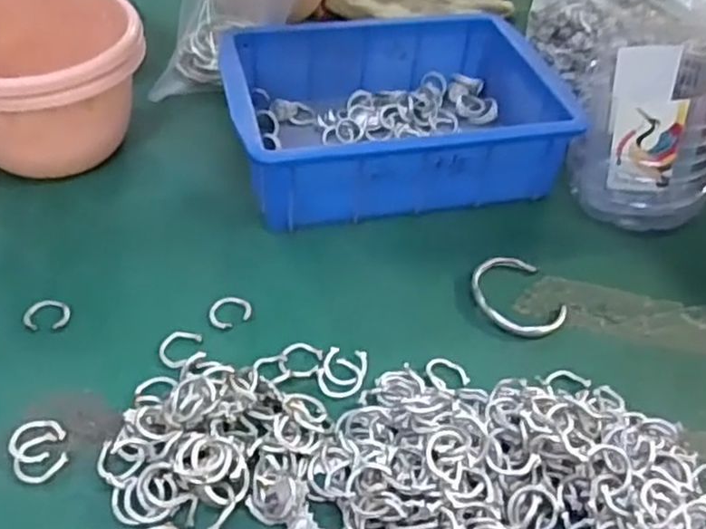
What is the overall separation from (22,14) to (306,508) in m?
0.40

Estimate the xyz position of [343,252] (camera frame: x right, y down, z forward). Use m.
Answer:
(-0.006, -0.008, 0.484)

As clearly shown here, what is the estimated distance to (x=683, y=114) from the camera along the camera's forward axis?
0.45 m

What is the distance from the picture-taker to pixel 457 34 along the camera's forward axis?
1.959ft

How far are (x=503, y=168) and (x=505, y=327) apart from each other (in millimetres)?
124

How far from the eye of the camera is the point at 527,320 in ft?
1.47

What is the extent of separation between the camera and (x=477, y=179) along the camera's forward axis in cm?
49.9

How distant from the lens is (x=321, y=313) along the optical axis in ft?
1.45

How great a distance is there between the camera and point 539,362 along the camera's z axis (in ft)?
1.39

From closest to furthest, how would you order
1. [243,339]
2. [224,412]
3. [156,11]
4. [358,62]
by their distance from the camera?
[224,412]
[243,339]
[358,62]
[156,11]

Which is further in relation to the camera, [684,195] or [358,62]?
[358,62]

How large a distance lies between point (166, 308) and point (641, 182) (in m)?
0.34

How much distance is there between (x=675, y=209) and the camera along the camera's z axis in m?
0.51

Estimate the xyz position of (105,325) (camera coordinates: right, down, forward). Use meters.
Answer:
(-0.150, 0.037, 0.421)

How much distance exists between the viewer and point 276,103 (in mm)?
575

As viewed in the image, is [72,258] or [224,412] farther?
[72,258]

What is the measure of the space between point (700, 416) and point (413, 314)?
17.6cm

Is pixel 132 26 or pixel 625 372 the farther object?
pixel 132 26

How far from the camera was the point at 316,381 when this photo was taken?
1.317 feet

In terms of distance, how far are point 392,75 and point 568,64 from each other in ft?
0.47

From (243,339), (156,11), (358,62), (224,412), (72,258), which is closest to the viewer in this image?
(224,412)

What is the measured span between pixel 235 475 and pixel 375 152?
23.0 centimetres

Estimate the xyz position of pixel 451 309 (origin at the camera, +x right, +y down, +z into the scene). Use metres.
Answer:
(0.064, 0.029, 0.453)
